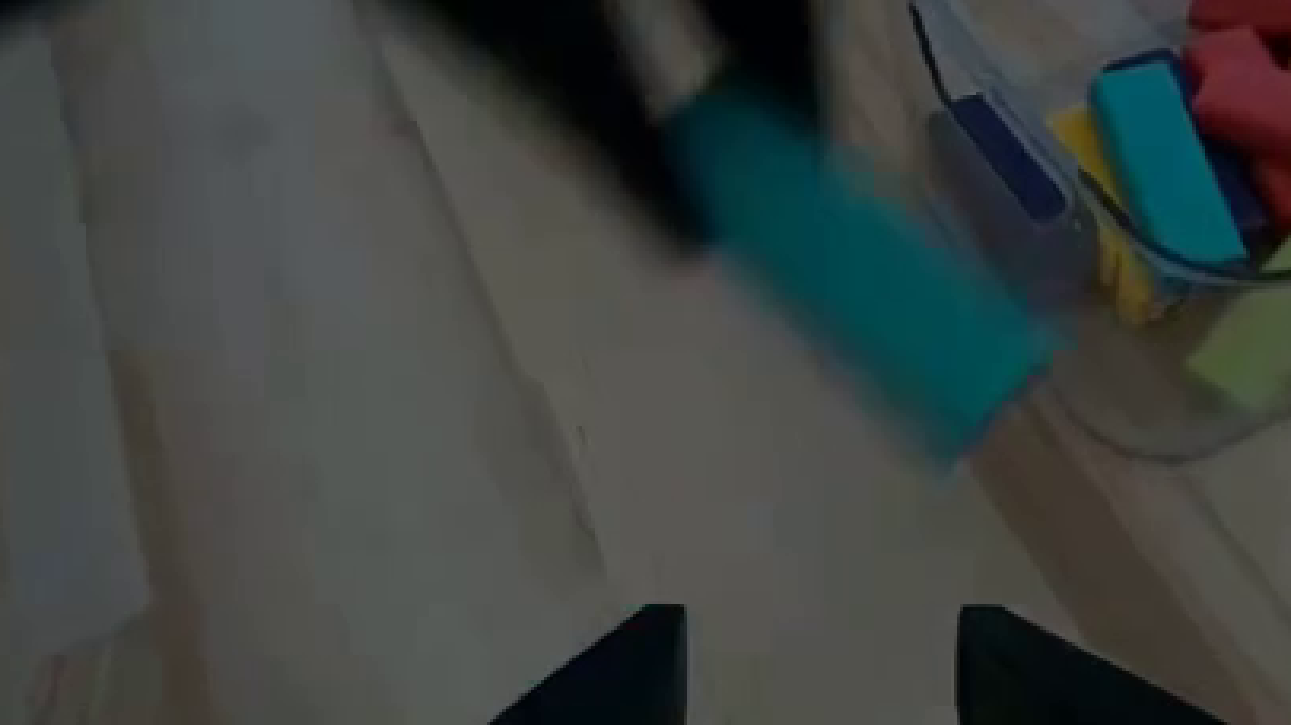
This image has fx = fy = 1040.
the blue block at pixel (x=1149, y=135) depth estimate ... 30 cm.
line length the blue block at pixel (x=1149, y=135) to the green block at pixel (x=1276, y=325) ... 7 cm.
